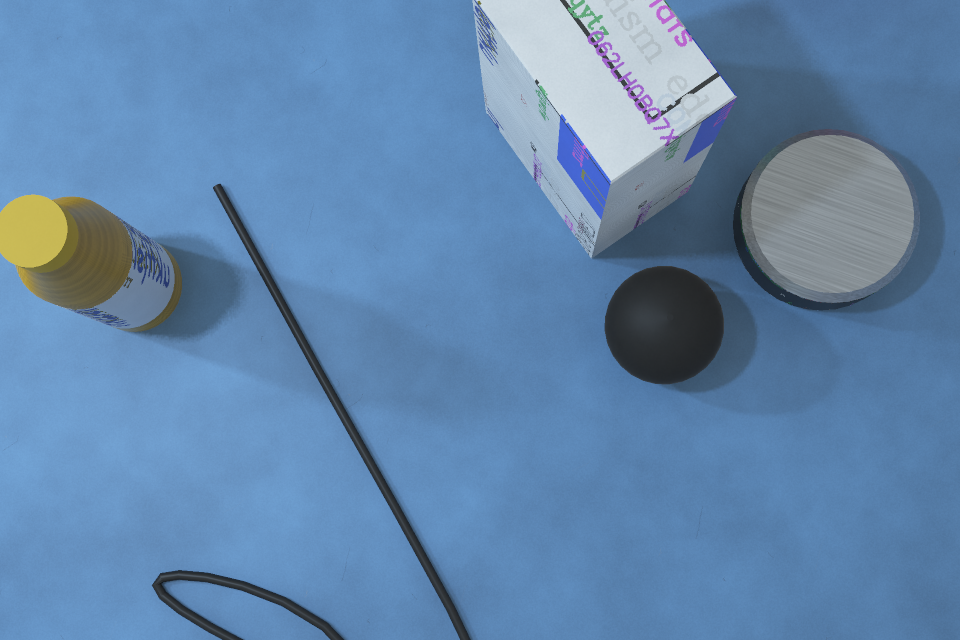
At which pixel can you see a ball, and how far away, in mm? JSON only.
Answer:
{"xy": [664, 325], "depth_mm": 602}

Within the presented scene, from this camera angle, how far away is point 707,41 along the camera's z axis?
67.6 centimetres

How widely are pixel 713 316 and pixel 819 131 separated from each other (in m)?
0.108

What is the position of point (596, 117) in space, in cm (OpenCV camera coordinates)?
(4.5, -7.8, 50.5)

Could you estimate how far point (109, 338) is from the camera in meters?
0.669

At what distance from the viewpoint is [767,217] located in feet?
2.060

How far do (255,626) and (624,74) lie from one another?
328mm

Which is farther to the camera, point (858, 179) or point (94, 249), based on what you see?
point (858, 179)

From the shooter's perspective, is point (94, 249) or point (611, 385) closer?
point (94, 249)

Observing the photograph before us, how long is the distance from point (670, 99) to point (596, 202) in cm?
6.4

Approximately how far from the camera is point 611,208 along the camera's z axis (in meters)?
0.557

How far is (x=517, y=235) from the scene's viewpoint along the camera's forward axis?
0.667m

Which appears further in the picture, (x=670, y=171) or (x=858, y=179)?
(x=858, y=179)

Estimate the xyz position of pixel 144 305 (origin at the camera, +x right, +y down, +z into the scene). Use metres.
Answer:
(-0.160, -0.007, 0.627)

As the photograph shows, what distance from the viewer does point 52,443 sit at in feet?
2.174

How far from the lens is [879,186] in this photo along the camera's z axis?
62.8 centimetres

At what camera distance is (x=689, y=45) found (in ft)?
1.664

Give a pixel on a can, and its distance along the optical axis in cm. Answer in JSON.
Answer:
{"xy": [826, 219], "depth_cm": 62.7}

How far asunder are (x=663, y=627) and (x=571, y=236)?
0.198m
